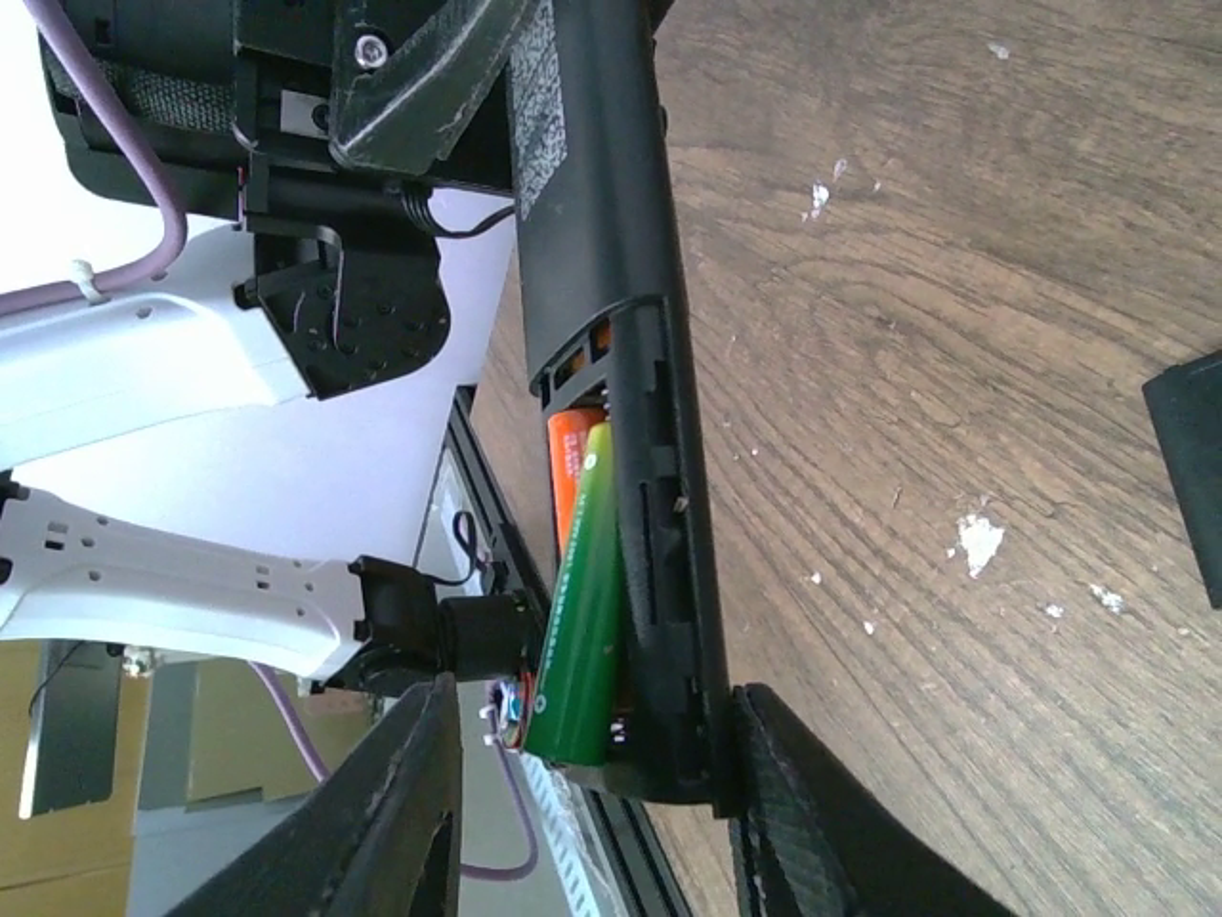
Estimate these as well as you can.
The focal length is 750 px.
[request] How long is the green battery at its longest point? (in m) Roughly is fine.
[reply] 0.04 meters end to end.
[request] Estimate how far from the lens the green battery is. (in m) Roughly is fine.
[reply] Its depth is about 0.09 meters.
